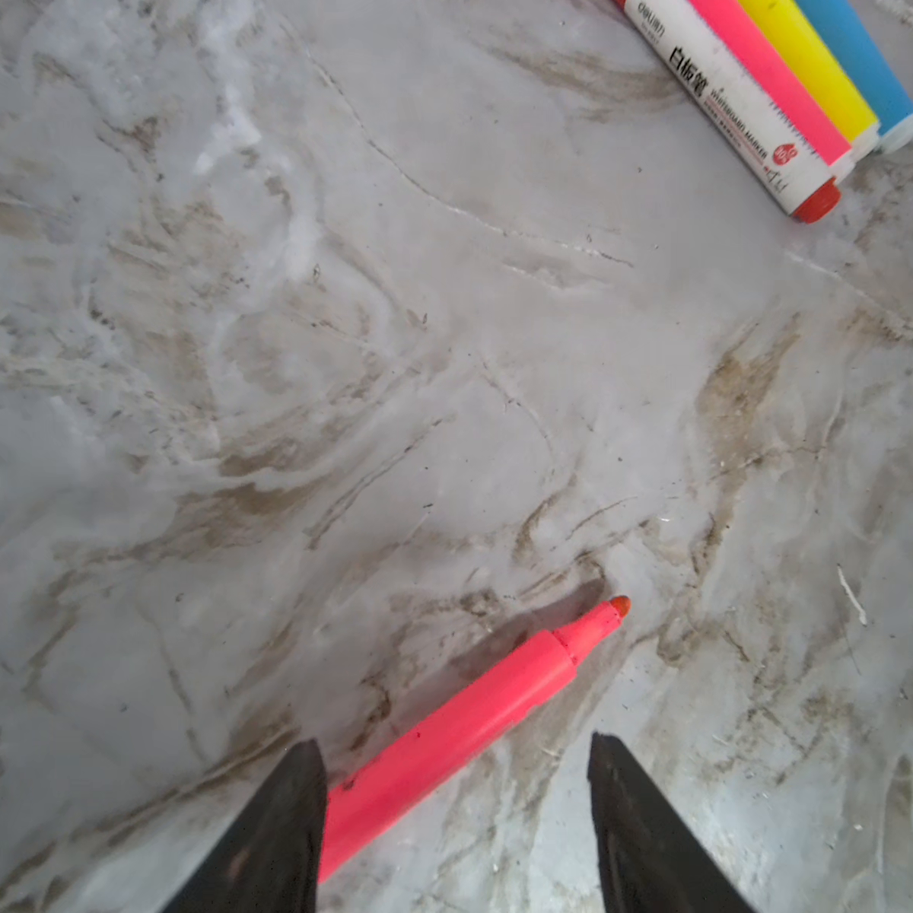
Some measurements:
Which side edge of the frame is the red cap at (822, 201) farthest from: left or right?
left

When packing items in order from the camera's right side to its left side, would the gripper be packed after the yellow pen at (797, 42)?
yes

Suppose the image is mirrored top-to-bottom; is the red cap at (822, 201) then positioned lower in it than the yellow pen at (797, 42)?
no

